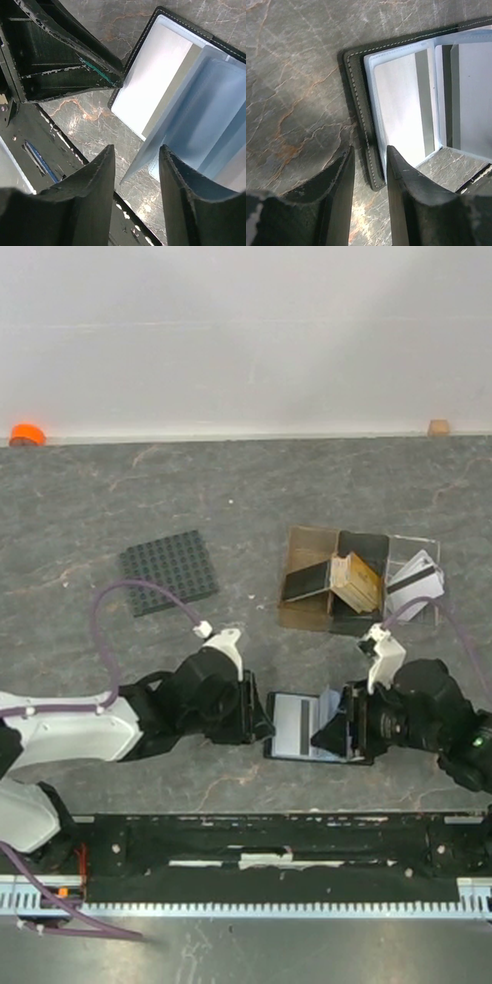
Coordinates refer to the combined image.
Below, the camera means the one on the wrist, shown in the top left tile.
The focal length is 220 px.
Which one is farther, camera-wise: point [103, 71] or the lifted sleeve page at [210, 118]? Tell me briefly.
Answer:
Looks like point [103, 71].
Guess how far point [147, 63] is from the lens. In cm, please. Tell me briefly.
Answer:
About 18.4 cm from the camera.
Of point [23, 68] and point [167, 184], which has the smaller depth? Answer in a sentence.
Answer:
Point [167, 184] is closest.
What distance is point [77, 64] from the camera at? In cm, please. Answer in a sentence.
Answer:
I'd estimate 17.6 cm.
Measure the lifted sleeve page at [210, 118] to point [92, 129], straight line. In cm, please. Tell me briefly.
Answer:
Approximately 13.9 cm.
Distance of point [82, 104] from the lens? In cm, please. Tell me briefly.
Answer:
26.4 cm or so.
Compute the depth of point [92, 129] in camera coordinates. In cm, please. Answer in a sentence.
Answer:
The depth is 25.4 cm.
How much is the distance from point [167, 184] to point [147, 63]? In cm, please. Tell me briefly.
Answer:
11.3 cm or so.
